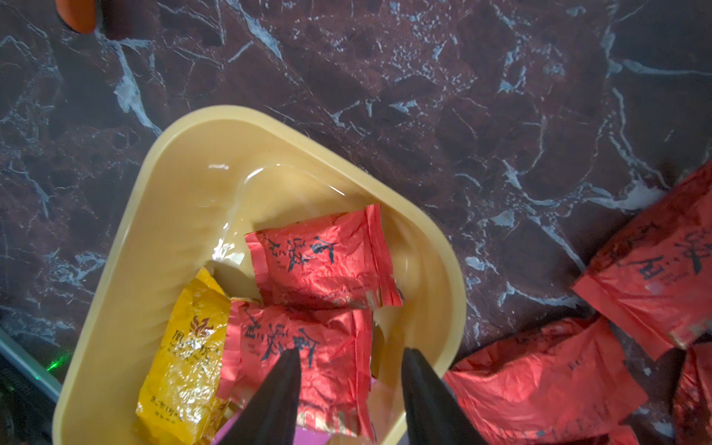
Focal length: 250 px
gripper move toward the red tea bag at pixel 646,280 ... right: 15.5 cm, up: 0.2 cm, forward: 4.3 cm
